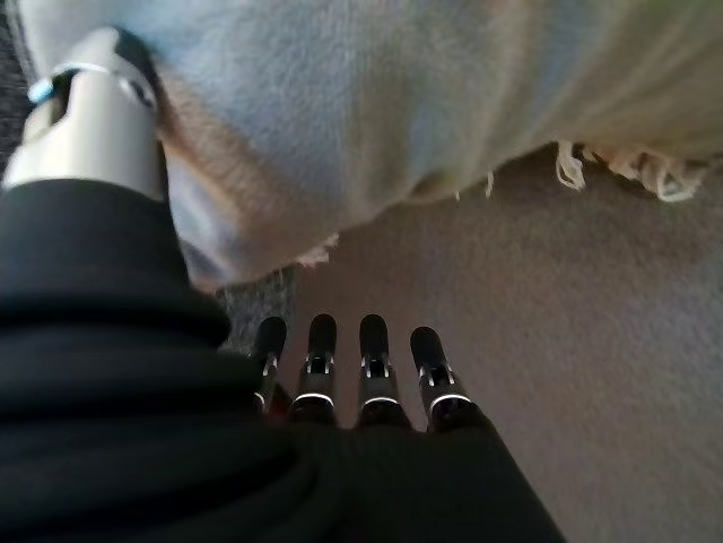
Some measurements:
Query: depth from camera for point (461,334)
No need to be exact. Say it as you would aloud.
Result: four hundred fifty millimetres
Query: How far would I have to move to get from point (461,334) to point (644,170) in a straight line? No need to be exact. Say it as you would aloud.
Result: two hundred fifty-one millimetres
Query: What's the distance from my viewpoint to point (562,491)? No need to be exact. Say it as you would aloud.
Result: four hundred thirteen millimetres
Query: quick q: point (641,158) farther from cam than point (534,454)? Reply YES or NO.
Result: NO
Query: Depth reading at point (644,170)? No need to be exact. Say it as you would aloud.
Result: two hundred eighty-four millimetres
